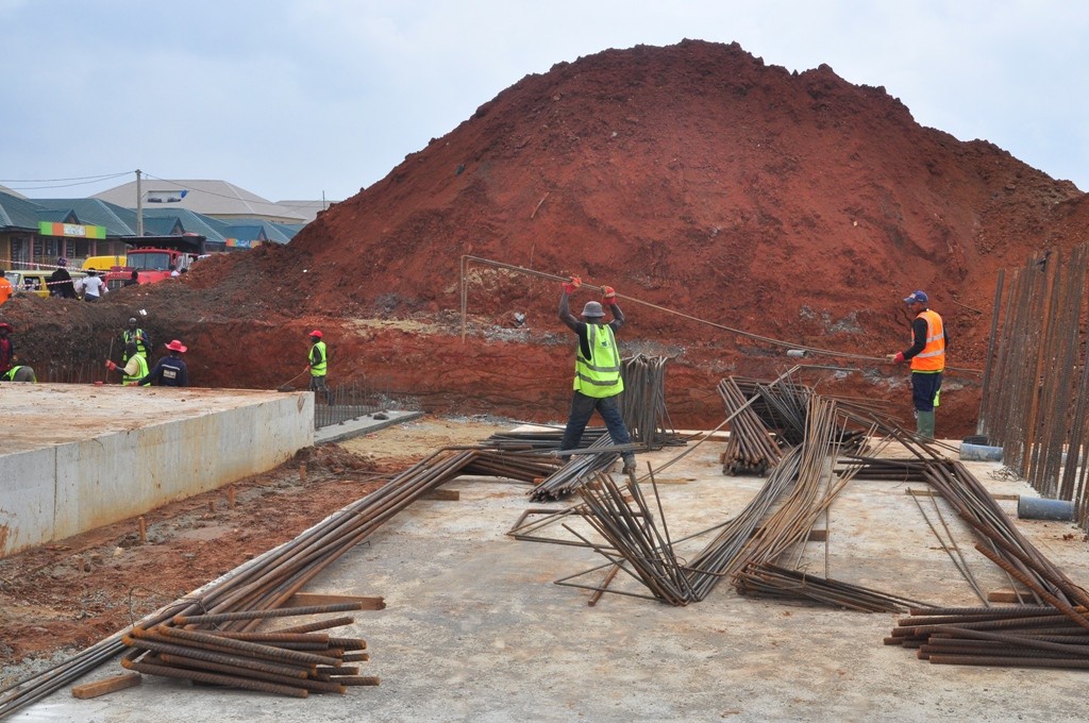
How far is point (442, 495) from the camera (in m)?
8.828
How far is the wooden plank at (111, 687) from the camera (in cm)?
437.3
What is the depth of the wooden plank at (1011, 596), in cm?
577.7
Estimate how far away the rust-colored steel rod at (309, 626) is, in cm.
459.4
